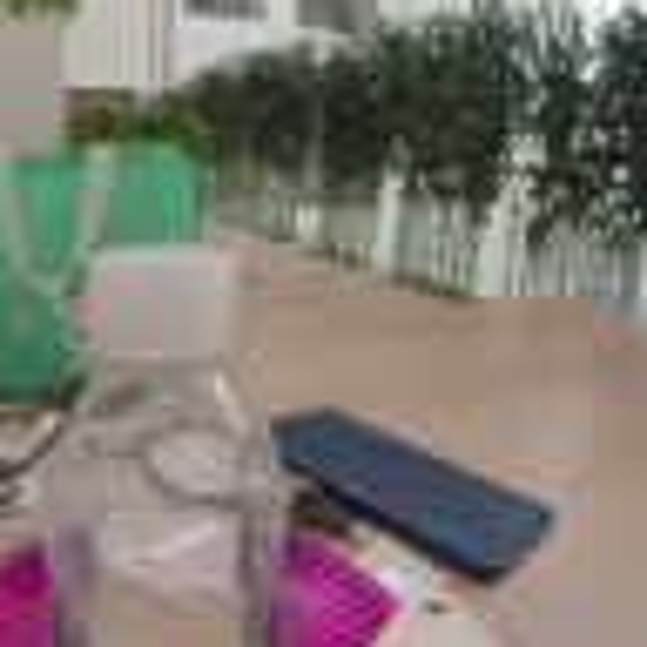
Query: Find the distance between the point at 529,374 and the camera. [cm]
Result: 82.1cm
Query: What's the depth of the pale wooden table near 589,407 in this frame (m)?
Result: 0.700m
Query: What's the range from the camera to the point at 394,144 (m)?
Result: 3.256m
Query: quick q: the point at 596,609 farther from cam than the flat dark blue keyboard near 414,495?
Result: no
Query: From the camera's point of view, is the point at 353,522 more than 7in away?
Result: yes
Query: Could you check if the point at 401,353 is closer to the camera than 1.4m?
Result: yes
